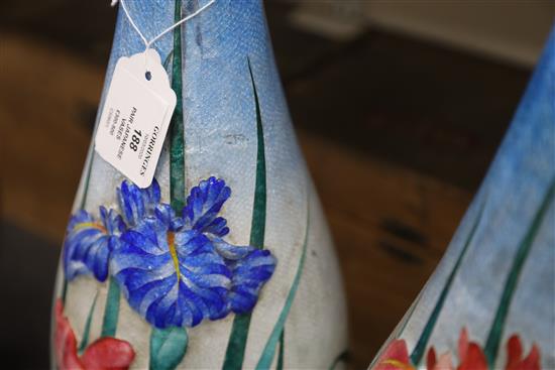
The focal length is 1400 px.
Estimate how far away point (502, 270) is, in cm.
43.0
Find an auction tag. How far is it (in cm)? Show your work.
Location: (135, 117)
Edges: (128, 177), (144, 51)
Apparent size = √((144 − 128)² + (177 − 51)²) = 127 px
True size ≈ 4.4 cm
Depth = focal length × true size ÷ apparent size = 1400 × 4.4 ÷ 127 = 48.5 cm
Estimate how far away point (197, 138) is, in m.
0.482
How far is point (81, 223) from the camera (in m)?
0.510
